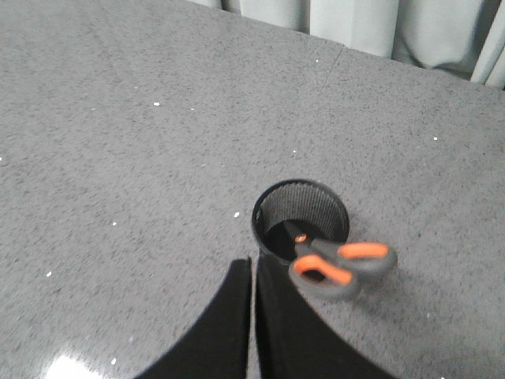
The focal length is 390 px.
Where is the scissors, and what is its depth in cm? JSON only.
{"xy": [346, 264], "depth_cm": 29.7}
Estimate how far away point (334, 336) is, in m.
0.073
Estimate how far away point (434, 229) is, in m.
0.445
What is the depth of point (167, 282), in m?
0.428
